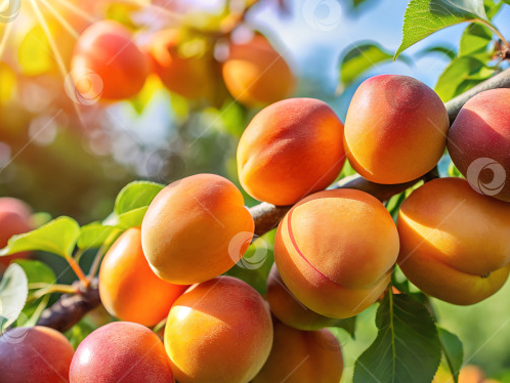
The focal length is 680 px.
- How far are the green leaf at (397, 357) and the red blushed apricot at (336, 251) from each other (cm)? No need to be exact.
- My estimate is 7 cm.
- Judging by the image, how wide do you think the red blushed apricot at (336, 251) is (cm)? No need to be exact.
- I'd estimate 5 cm.
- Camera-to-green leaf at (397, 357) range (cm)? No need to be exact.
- It's about 29 cm away.
